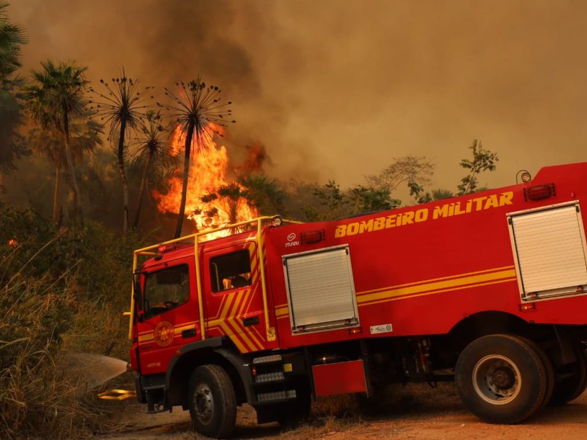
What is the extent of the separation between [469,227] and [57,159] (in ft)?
130

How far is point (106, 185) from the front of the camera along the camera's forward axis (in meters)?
58.0

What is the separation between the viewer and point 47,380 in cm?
987

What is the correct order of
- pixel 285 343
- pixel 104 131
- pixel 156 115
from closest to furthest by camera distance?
pixel 285 343 → pixel 156 115 → pixel 104 131

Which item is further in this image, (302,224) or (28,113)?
(28,113)

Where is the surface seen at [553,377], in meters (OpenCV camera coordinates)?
(3.05, 1.85, 8.31)

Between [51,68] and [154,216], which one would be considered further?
[154,216]

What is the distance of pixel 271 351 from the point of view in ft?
32.6

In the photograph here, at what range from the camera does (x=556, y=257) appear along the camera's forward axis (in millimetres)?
8111

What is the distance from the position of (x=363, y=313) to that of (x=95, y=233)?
2102 cm

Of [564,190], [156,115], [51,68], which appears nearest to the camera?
[564,190]

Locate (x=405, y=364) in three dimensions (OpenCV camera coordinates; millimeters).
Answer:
(1477, 1908, 9364)

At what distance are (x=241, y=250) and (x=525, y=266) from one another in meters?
3.94

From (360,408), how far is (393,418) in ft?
3.00

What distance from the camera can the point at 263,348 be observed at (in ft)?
32.2

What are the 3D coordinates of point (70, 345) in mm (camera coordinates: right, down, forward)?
(-3837, 2163, 12122)

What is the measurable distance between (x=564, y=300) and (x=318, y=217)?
42.2 ft

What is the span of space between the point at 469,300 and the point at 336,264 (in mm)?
1844

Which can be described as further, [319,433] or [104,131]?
[104,131]

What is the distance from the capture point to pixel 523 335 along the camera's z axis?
28.4 ft

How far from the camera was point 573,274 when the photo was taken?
26.2ft

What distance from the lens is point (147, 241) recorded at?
29110mm

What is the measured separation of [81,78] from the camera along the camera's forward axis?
1170 inches
